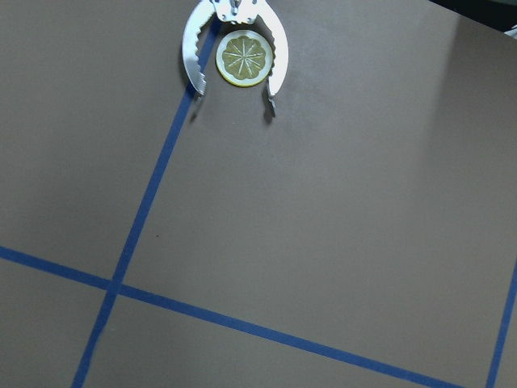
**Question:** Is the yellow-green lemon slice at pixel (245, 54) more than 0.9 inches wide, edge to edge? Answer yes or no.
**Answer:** yes

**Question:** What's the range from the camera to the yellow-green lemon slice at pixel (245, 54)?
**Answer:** Depth: 38.7 centimeters.

